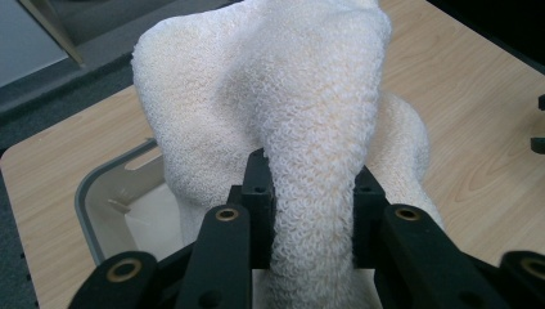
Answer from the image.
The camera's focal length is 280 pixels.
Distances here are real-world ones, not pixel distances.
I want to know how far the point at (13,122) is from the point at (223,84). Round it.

151 centimetres

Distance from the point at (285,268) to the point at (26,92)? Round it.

164 centimetres

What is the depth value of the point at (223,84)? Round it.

13 centimetres

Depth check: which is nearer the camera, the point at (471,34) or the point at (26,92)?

the point at (471,34)

